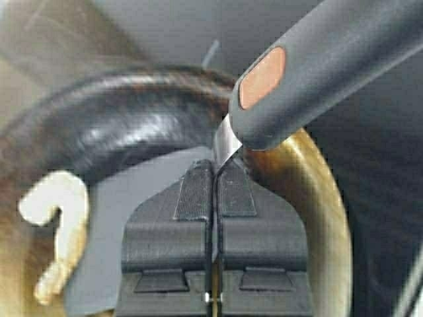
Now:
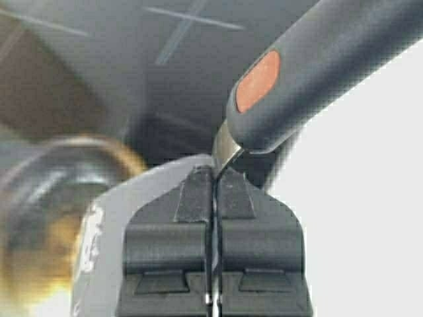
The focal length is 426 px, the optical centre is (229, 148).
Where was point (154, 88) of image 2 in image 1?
out of view
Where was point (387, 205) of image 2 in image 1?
out of view
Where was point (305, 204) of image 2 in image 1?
out of view
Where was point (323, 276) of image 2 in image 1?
out of view
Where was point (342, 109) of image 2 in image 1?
out of view
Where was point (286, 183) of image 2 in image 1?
out of view
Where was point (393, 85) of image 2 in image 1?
out of view
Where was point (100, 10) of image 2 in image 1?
out of view
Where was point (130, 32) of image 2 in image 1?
out of view
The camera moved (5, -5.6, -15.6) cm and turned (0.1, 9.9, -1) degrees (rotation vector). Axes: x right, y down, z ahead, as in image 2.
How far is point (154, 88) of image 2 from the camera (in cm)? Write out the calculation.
Match in image 1: out of view, so can't triangulate
Estimated depth ≈ 40.3 cm
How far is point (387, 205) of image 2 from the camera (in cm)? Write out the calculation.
Match in image 1: out of view, so can't triangulate
Estimated depth ≈ 30.0 cm
